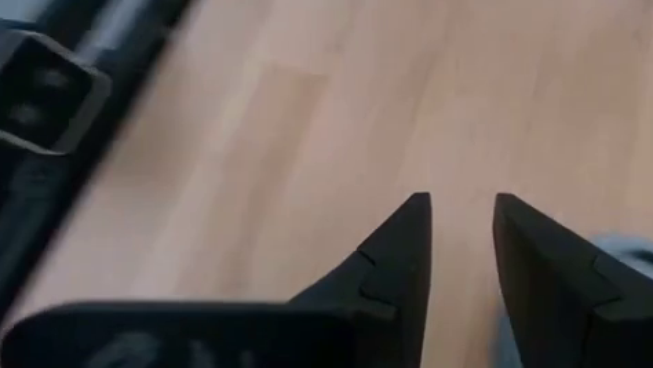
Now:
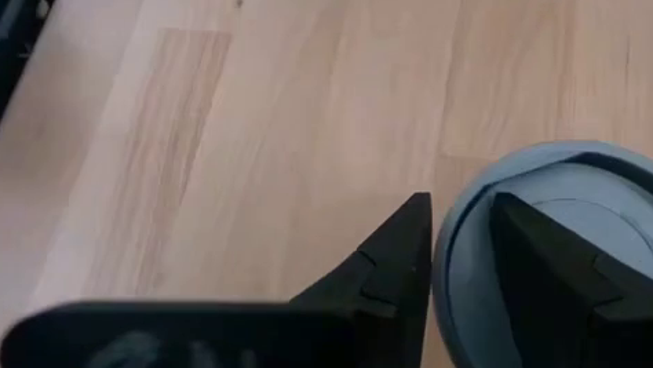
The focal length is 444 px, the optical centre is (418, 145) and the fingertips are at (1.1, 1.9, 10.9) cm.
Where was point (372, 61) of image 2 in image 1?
[450, 116]
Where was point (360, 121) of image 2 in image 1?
[433, 168]
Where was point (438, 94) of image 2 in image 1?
[506, 151]
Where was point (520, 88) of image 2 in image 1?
[582, 158]
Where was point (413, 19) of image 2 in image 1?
[491, 84]
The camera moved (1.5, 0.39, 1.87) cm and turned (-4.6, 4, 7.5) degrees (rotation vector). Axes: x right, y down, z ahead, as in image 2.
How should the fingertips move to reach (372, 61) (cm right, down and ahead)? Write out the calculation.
Match in image 1: (450, 116)
Lens distortion: small
Without the rotation = (450, 116) rotated by (4.6, -4, -7.5) degrees = (413, 78)
Shift in x = 413 - 372 = 41 px
Pixels from centre = 413 - 418 = -5 px
Depth = (focal length × move right - pixels from centre × move ahead) / shift = (444 × 1.5 - (-5) × 1.87) / 41 = (666 - (-9.35)) / 41 = 675.35 / 41 = 16.5 cm
Right of the camera = (x - centre x) × depth / focal length = (372 - 418) × 16.5 / 444 = -1.7 cm
Down from the camera = (y - centre y) × depth / focal length = (61 - 145) × 16.5 / 444 = -3.1 cm
Offset = (right, down, depth) - fingertips = (-1.7, -3.1, 16.5) - (1.1, 1.9, 10.9) = (-2.8, -5.0, 5.6) cm
Between the fingers? no
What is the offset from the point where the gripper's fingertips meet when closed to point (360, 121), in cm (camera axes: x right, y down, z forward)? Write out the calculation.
Match in image 1: (433, 168)
Lens distortion: small
Without the rotation = (433, 168) rotated by (4.6, -4, -7.5) degrees = (403, 132)
Shift in x = 403 - 360 = 43 px
Pixels from centre = 403 - 418 = -15 px
Depth = (focal length × move right - pixels from centre × move ahead) / shift = (444 × 1.5 - (-15) × 1.87) / 43 = (666 - (-28.05)) / 43 = 694.05 / 43 = 16.1 cm
Right of the camera = (x - centre x) × depth / focal length = (360 - 418) × 16.1 / 444 = -2.1 cm
Down from the camera = (y - centre y) × depth / focal length = (121 - 145) × 16.1 / 444 = -0.9 cm
Offset = (right, down, depth) - fingertips = (-2.1, -0.9, 16.1) - (1.1, 1.9, 10.9) = (-3.2, -2.8, 5.2) cm
Between the fingers? no
